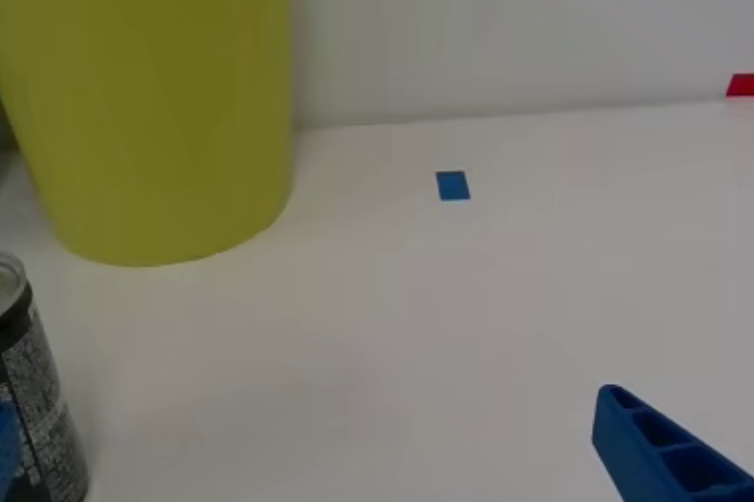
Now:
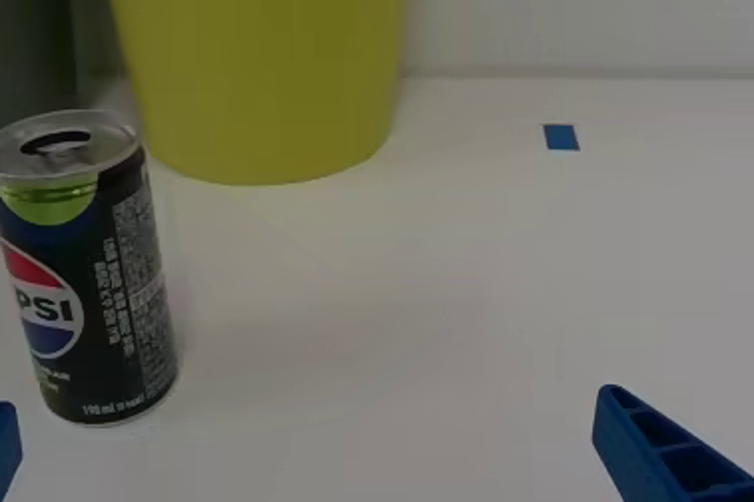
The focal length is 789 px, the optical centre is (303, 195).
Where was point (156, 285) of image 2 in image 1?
[56, 414]
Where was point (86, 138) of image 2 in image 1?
out of view
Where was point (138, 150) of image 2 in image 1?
[25, 291]
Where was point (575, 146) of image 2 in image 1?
[466, 194]
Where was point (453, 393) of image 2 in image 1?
[353, 477]
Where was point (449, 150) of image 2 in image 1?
[348, 209]
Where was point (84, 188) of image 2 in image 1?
out of view
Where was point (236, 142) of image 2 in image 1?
[137, 227]
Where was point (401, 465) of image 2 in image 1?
out of view
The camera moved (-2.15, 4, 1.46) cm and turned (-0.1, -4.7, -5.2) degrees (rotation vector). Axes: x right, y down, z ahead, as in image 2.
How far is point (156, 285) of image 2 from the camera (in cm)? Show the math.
Same point in image 1: (56, 414)
Lens distortion: small
Without the rotation = (56, 414) rotated by (0.1, 4.7, 5.2) degrees = (107, 388)
Shift in y = 388 - 285 = 103 px
Pixels from centre = 388 - 195 = 193 px
Depth = (focal length · move down - pixels from centre · move ahead) / shift = (789 · 4 - 193 · 1.46) / 103 = (3156 - 281.78) / 103 = 2874.22 / 103 = 27.9 cm
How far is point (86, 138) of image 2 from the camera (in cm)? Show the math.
Same point in image 1: out of view, so can't triangulate
Depth by eye ≈ 26.7 cm
